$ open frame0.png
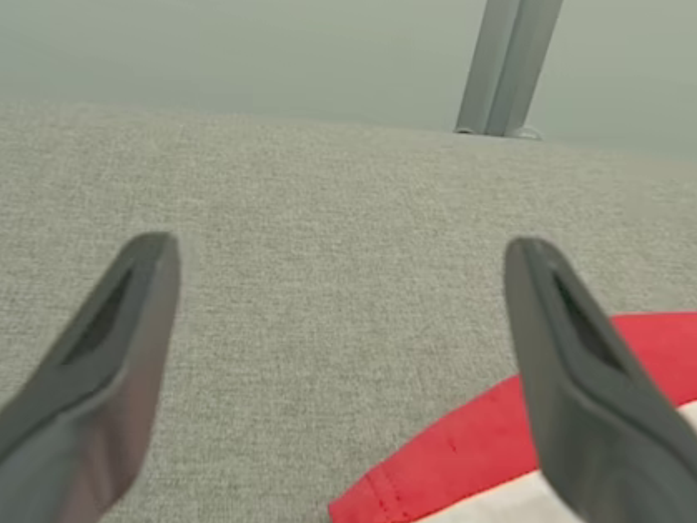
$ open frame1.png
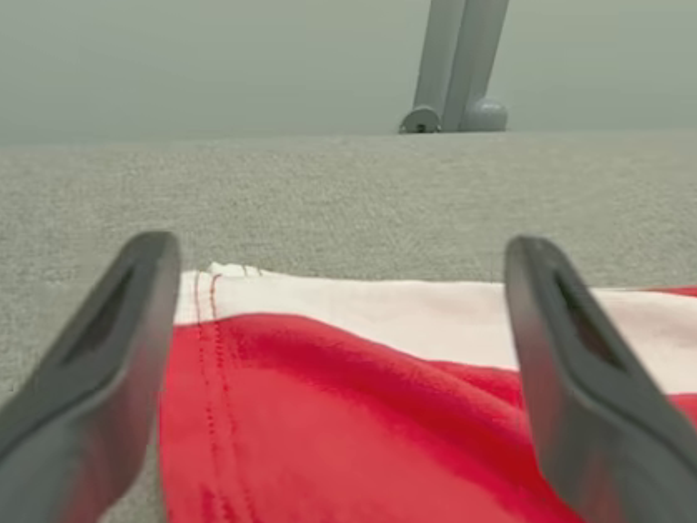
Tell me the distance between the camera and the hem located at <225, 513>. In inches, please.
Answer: 7.9 inches
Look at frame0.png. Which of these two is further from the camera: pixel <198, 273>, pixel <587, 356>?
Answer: Pixel <198, 273>
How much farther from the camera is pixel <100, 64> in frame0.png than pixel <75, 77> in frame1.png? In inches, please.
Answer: 3.8 inches
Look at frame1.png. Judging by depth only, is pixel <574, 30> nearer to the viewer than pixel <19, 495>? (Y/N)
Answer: N
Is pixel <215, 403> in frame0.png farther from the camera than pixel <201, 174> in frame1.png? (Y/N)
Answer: N
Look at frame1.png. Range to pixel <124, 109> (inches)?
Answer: 25.7 inches
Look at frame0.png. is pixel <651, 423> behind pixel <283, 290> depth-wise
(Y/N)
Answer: N
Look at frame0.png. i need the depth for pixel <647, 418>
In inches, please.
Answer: 3.1 inches
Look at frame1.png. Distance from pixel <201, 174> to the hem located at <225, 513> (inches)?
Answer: 7.0 inches
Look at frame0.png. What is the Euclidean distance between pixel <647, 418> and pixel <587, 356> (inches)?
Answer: 0.4 inches
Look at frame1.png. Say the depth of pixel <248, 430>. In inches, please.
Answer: 8.7 inches
